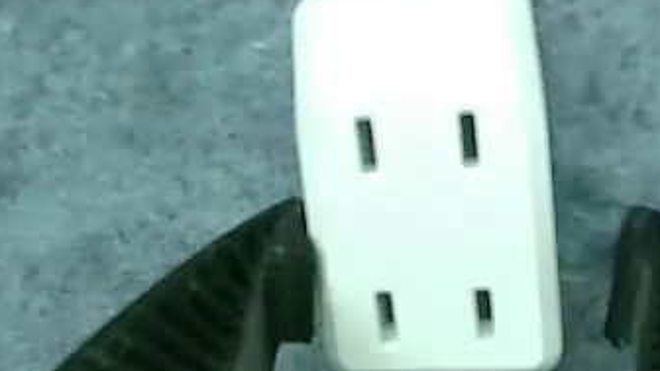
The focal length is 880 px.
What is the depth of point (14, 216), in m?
0.144
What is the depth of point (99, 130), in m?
0.135
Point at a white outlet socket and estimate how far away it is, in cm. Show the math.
Position in the image: (429, 171)
Opposite edges: (298, 160), (546, 134)
Size in the image = √((546 - 298)² + (160 - 134)²) = 249 px
Real size ≈ 3.0 cm
Distance = focal length · real size / size in the image = 880 · 3.0 / 249 = 10.6 cm
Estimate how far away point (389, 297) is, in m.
0.110
